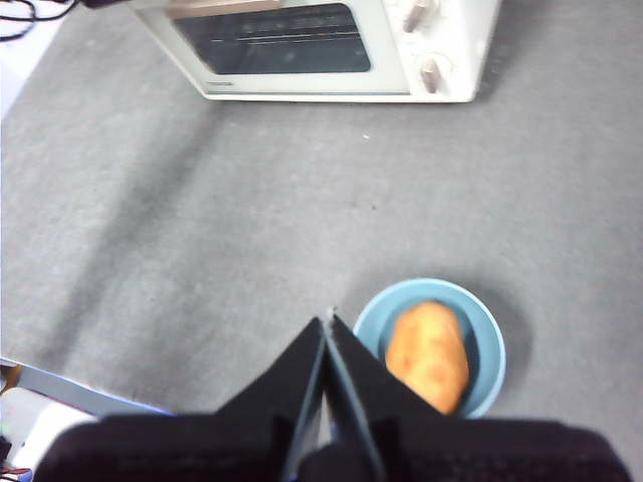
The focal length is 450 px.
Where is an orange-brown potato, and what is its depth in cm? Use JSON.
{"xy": [429, 353], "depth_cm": 35.1}
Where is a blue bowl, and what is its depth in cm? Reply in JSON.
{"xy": [481, 345], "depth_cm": 37.1}
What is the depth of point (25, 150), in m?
0.776
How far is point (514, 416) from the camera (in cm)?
36.8
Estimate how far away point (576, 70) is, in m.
0.473
